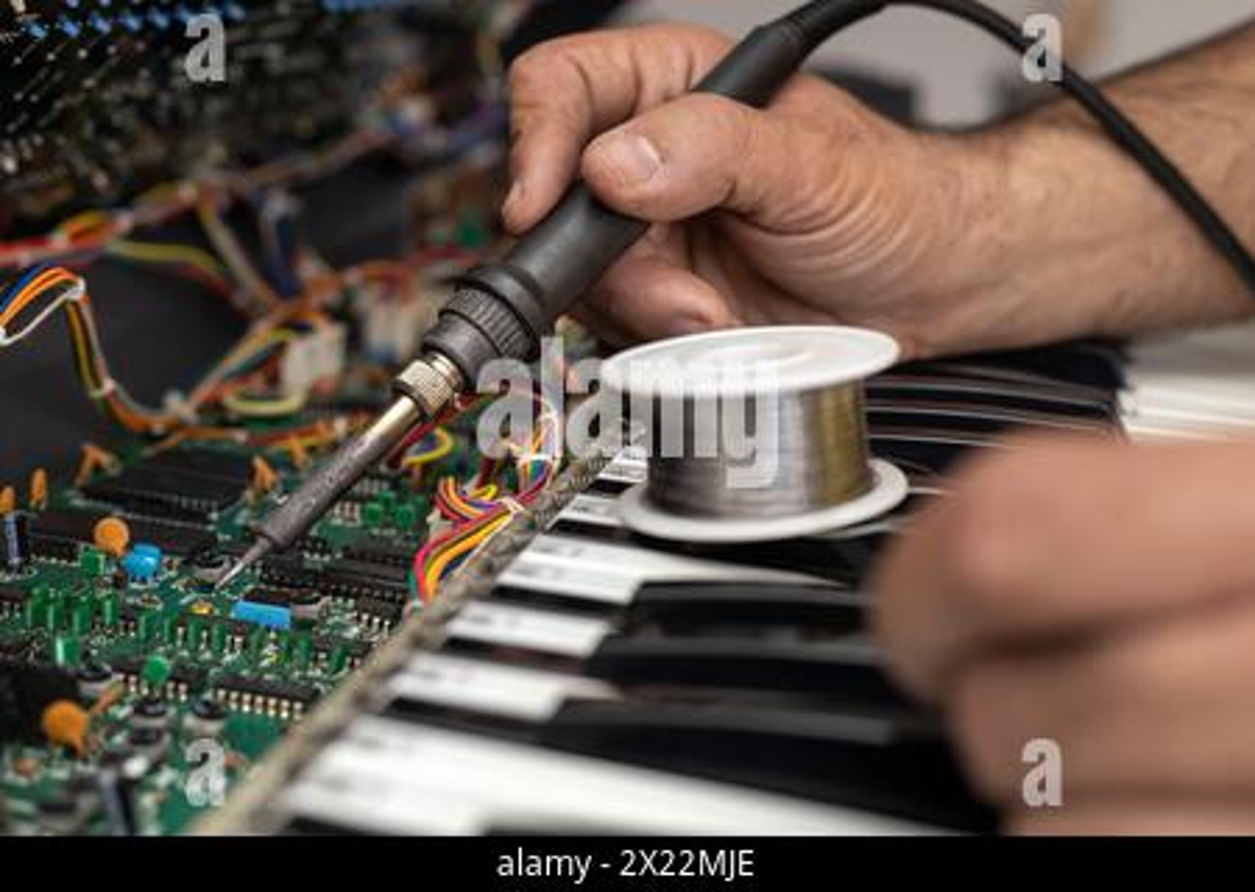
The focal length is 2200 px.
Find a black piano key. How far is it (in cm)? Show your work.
Pixel: (782, 756)
Edges: (553, 717), (988, 812)
Size in the image = √((988 − 553)² + (812 − 717)²) = 445 px
True size ≈ 8.0 cm
Depth = focal length × true size ÷ size in the image = 2200 × 8.0 ÷ 445 = 39.6 cm
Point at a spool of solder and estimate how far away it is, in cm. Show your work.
Pixel: (754, 433)
Edges: (631, 425), (865, 430)
Size in the image = √((865 − 631)² + (430 − 425)²) = 234 px
True size ≈ 4.9 cm
Depth = focal length × true size ÷ size in the image = 2200 × 4.9 ÷ 234 = 46.1 cm
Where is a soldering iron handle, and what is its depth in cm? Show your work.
Pixel: (584, 232)
Edges: (450, 360), (799, 29)
Size in the image = √((799 − 450)² + (360 − 29)²) = 481 px
True size ≈ 11.5 cm
Depth = focal length × true size ÷ size in the image = 2200 × 11.5 ÷ 481 = 52.6 cm
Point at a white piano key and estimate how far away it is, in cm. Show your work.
Pixel: (534, 790)
Edges: (305, 773), (924, 829)
Size in the image = √((924 − 305)² + (829 − 773)²) = 622 px
True size ≈ 10.9 cm
Depth = focal length × true size ÷ size in the image = 2200 × 10.9 ÷ 622 = 38.6 cm
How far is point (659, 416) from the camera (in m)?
0.455
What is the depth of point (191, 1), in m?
0.621
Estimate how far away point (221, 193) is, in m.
0.734
